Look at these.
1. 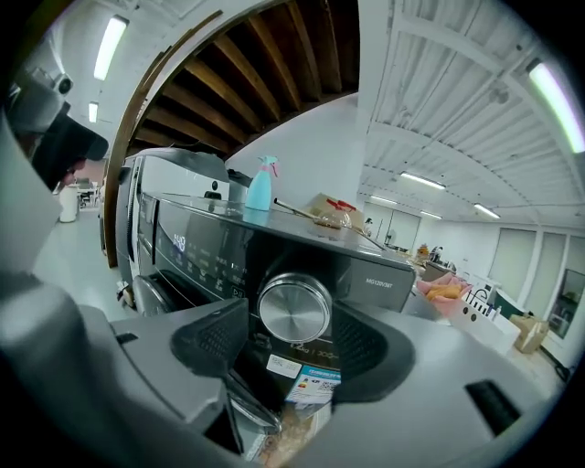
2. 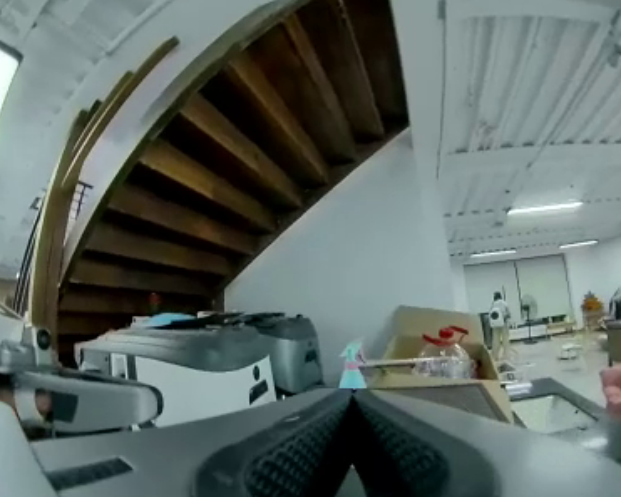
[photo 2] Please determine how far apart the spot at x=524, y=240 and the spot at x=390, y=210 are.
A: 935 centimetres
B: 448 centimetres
B
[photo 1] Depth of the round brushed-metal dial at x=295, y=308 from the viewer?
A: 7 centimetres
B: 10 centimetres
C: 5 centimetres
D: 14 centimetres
B
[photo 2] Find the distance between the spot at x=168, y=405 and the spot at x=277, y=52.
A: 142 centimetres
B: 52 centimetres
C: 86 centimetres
A
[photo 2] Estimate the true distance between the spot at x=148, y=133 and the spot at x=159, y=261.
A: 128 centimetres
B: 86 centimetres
B
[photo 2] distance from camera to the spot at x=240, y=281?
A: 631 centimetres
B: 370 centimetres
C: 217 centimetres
C
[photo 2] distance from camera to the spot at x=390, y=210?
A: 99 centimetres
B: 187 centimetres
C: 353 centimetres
B
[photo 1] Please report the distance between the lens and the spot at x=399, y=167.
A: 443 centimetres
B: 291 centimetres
B
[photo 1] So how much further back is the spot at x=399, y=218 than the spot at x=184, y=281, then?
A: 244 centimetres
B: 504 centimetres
B
